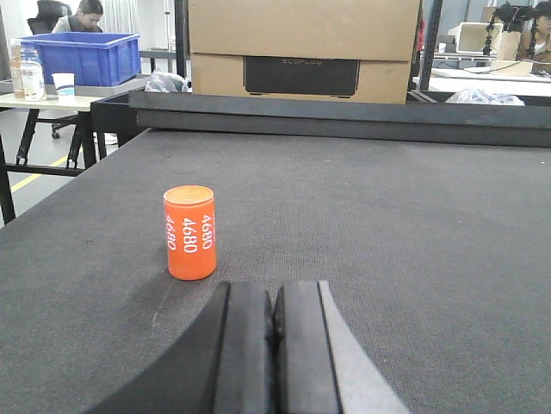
**what is distance of the dark grey worktop at pixel column 413, row 224 to the camera
Use centimetres. Just the number.**
53.8

**Point column 260, row 380 and point column 356, row 21: how much farther off is the second one? Use centimetres. Just the number.**
78.9

**How far off is point column 281, row 275 from whoever took this picture? Use centimetres. Just the number.**
41.8

**what is distance of the orange cylinder at pixel column 190, row 234 to the camera
Use centimetres. Just the number.**
38.6

**Is it point column 482, row 229 or point column 15, row 267 that's closer to the camera?**
point column 15, row 267

**For this image, determine the depth of point column 65, row 304. Use centimetres. Just the number.**
37.0

